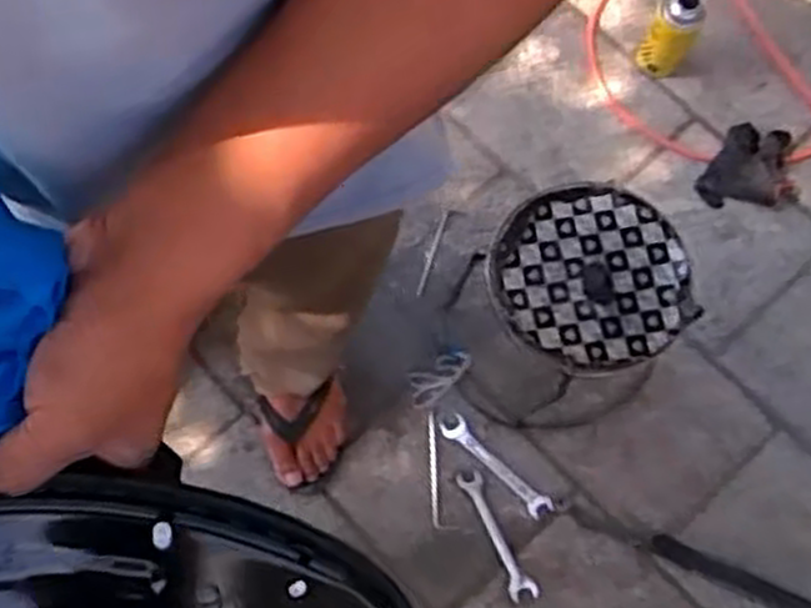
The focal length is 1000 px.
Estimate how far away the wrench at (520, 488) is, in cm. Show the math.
Edge pixels: (441, 415), (547, 514)
Actual span parallel to the image plane ≈ 18.8 cm
Apparent span = sqrt((547 - 441)^2 + (514 - 415)^2) = 145 px
Distance from the camera = focal length * actual span / apparent span = 1000 * 18.8 / 145 = 129.7 cm
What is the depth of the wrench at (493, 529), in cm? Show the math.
Edge pixels: (463, 469), (528, 600)
Actual span parallel to the image plane ≈ 18.8 cm
Apparent span = sqrt((528 - 463)^2 + (600 - 469)^2) = 146 px
Distance from the camera = focal length * actual span / apparent span = 1000 * 18.8 / 146 = 128.8 cm
